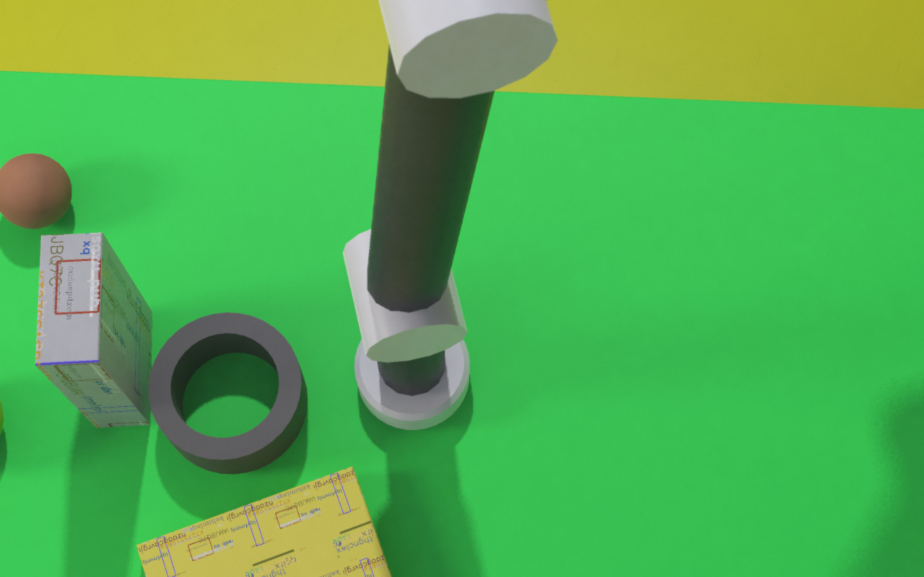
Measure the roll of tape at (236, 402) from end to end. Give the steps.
Physical size: about 11.4 cm
Edges: (182, 327), (276, 458)
Apparent size = sqrt((276 - 182)^2 + (458 - 327)^2) = 161 px
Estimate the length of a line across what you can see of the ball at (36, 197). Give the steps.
Physical size: about 5.5 cm
Edges: (36, 153), (36, 228)
Apparent size = 228 - 153 = 75 px
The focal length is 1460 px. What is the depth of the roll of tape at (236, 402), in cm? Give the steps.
Distance from the camera = focal length * physical size / apparent size = 1460 * 11.4 / 161 = 103.4 cm
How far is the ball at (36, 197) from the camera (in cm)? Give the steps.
Distance from the camera = focal length * physical size / apparent size = 1460 * 5.5 / 75 = 107.1 cm
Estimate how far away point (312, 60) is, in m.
1.835
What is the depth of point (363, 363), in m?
1.039
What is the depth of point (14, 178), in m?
1.063
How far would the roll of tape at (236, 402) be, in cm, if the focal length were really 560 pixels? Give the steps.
Distance from the camera = focal length * physical size / apparent size = 560 * 11.4 / 161 = 39.7 cm
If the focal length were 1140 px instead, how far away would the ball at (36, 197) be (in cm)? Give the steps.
Distance from the camera = focal length * physical size / apparent size = 1140 * 5.5 / 75 = 83.6 cm
